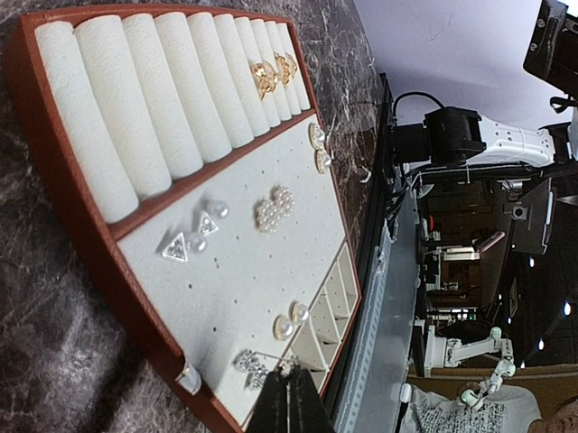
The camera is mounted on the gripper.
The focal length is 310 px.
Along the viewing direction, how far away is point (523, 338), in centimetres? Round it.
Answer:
336
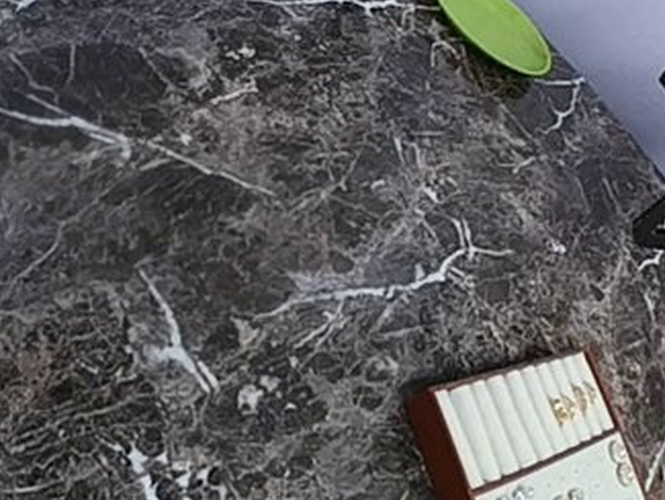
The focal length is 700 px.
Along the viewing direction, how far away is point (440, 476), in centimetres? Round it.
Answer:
36
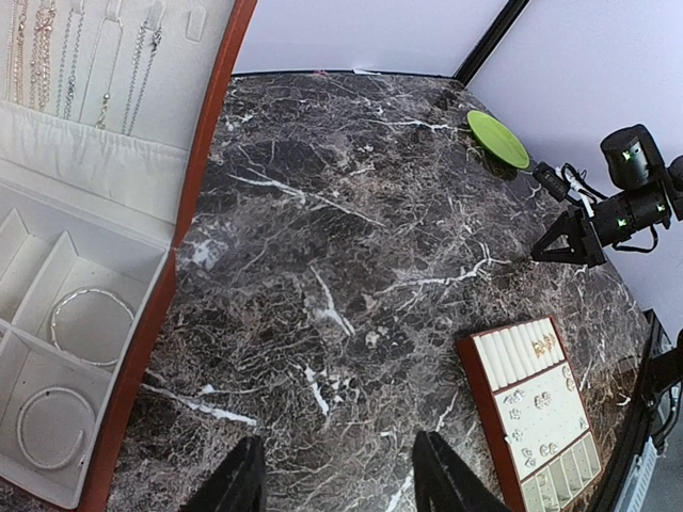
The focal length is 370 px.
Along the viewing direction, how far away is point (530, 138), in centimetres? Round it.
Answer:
75
